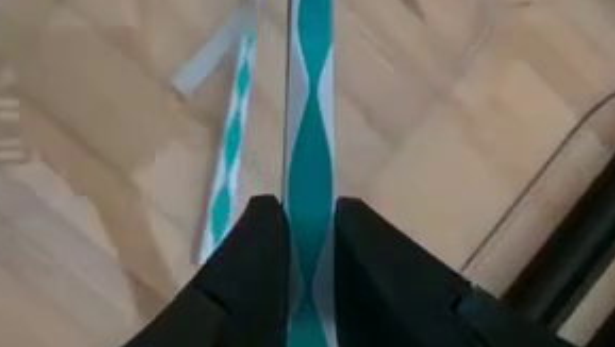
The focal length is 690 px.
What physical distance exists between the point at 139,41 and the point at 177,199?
6.6 cm

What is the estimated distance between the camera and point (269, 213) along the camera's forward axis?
0.099m

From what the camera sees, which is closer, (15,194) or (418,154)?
(15,194)

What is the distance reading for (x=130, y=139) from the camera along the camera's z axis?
274 mm

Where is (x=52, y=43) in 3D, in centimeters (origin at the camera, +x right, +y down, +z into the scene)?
(-10.0, -5.0, 25.9)

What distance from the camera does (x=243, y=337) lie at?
6.4 cm

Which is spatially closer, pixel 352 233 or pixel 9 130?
pixel 352 233

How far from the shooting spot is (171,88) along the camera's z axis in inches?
10.84

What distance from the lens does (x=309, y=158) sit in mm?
103

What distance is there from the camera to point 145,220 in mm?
281

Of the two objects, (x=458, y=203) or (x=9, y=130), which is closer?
(x=9, y=130)

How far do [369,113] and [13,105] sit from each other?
147mm

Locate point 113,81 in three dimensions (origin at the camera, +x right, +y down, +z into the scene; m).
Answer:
(-0.077, -0.036, 0.268)

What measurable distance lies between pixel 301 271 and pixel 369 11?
0.706ft

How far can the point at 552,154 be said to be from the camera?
0.333 metres

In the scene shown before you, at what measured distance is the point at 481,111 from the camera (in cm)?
31.9

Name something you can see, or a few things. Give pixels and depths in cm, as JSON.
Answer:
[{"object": "teal-and-white patterned spoon", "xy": [309, 39], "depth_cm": 10.3}]
